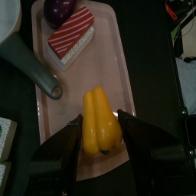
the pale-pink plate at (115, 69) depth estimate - 21.7 cm
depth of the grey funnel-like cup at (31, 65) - 15.4 cm
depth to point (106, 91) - 20.5 cm
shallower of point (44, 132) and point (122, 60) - point (44, 132)
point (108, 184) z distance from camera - 17.9 cm
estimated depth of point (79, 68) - 20.0 cm
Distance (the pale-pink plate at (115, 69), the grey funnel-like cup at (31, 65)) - 13.3 cm
